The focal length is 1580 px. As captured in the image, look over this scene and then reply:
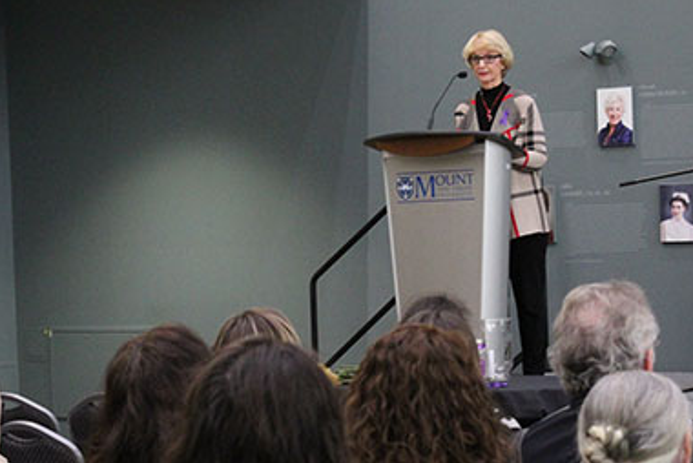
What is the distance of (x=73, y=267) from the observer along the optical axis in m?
11.6

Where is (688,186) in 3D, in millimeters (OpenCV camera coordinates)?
(1983, -259, 9193)

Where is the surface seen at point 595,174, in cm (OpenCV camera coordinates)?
(148, -34, 942)

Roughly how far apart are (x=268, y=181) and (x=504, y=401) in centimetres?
428

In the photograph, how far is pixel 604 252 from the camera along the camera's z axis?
942cm

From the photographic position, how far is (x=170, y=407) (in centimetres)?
314

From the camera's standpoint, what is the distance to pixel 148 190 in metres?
11.2

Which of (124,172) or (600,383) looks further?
(124,172)

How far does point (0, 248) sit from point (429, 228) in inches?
216

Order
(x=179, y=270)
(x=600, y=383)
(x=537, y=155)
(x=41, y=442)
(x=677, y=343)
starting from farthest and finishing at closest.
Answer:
(x=179, y=270) > (x=677, y=343) > (x=537, y=155) > (x=41, y=442) > (x=600, y=383)

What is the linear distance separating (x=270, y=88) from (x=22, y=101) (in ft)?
7.46

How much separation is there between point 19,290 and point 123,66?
6.34 ft

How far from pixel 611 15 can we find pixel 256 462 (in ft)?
25.7

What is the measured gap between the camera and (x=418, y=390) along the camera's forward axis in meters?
3.04

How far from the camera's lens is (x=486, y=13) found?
32.2 feet

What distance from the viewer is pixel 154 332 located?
329 cm

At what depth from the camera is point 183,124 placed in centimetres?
1103

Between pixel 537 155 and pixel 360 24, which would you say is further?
pixel 360 24

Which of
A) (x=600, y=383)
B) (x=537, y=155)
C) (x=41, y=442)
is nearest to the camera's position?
(x=600, y=383)

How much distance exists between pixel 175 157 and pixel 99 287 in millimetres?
1158

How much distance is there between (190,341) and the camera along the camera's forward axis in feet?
10.7

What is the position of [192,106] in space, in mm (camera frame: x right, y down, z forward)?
(-1071, -868, 10990)

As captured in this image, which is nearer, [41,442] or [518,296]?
[41,442]
